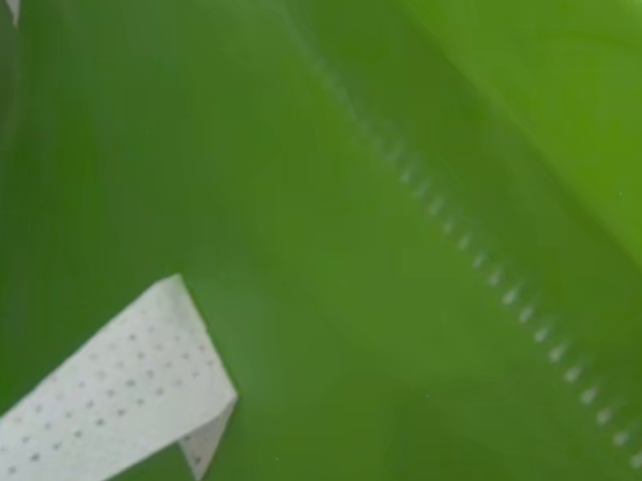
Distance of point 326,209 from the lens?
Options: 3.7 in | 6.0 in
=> 3.7 in
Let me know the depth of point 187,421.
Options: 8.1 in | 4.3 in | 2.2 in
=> 4.3 in
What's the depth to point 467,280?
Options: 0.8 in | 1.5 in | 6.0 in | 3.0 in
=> 3.0 in
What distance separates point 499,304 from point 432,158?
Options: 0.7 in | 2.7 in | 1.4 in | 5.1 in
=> 0.7 in
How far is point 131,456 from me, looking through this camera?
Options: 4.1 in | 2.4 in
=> 4.1 in
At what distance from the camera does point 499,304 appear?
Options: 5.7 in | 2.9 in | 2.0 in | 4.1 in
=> 2.9 in
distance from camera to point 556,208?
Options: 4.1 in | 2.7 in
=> 2.7 in
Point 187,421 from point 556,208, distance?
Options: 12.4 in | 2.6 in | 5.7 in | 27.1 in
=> 2.6 in
